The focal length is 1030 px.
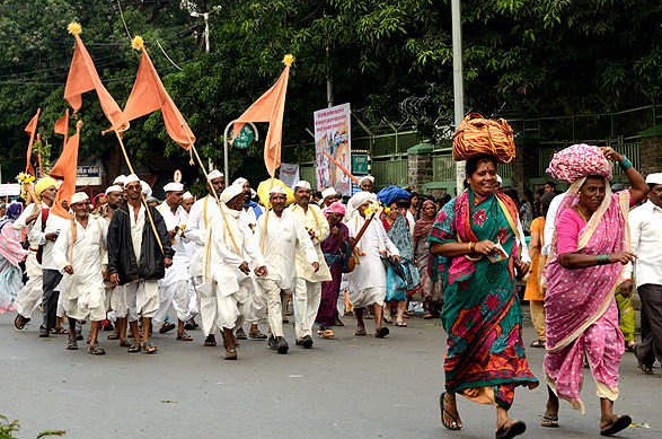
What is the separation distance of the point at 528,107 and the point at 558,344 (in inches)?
615

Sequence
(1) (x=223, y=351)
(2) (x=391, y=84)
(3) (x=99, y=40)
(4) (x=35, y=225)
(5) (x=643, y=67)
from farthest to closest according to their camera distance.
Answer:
(3) (x=99, y=40) → (2) (x=391, y=84) → (5) (x=643, y=67) → (4) (x=35, y=225) → (1) (x=223, y=351)

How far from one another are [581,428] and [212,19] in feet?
90.4

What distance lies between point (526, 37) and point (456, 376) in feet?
36.8

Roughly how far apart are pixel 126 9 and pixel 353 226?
90.2ft

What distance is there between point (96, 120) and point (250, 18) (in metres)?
18.4

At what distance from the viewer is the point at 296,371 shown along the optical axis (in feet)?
32.1

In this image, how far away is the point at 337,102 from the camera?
1081 inches

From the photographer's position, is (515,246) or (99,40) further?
(99,40)

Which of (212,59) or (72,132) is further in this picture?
(72,132)

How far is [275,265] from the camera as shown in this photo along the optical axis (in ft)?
39.3

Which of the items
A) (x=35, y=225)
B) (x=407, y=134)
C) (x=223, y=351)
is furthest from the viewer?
(x=407, y=134)

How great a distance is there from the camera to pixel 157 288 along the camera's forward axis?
11737 mm

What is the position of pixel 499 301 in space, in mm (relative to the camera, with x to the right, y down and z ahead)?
(1100, 539, 6778)

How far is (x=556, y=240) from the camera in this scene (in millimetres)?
7084

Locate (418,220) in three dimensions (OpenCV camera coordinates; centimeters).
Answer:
(132, 2, 1554)

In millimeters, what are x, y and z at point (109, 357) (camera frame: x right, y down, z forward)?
(-2375, 1478, 11062)

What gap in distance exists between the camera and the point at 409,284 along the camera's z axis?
15.2m

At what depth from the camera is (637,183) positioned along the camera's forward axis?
709 cm

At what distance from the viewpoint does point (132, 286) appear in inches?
461

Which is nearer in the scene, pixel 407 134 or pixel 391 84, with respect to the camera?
pixel 391 84

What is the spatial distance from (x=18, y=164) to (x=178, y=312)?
35.2 metres

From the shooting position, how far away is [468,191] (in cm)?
705
